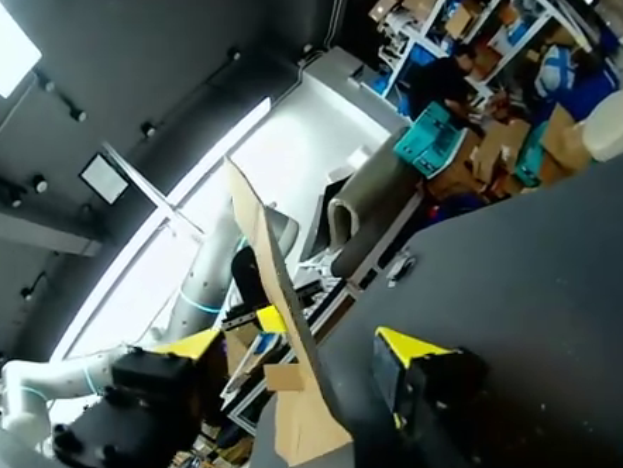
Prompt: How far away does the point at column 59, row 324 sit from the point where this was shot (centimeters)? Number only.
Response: 278.2

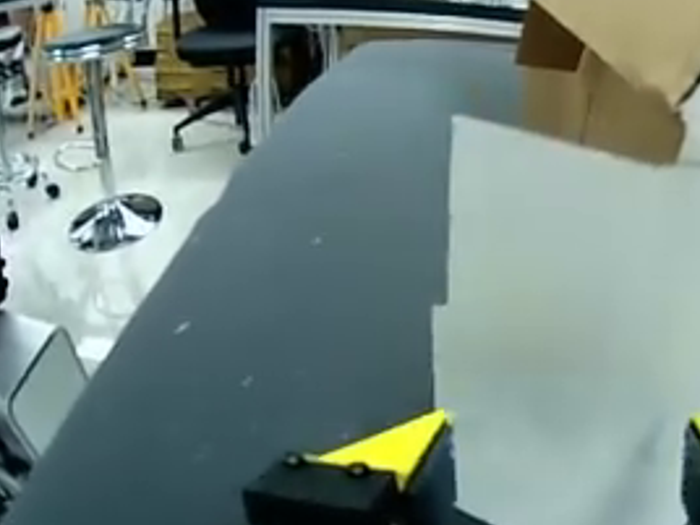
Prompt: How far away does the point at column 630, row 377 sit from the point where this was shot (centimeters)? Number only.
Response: 10.8

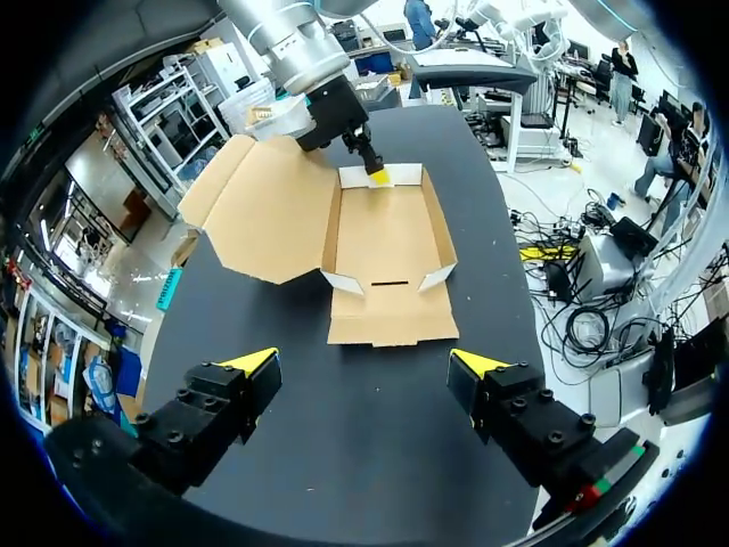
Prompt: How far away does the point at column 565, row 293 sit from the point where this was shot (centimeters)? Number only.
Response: 76.9

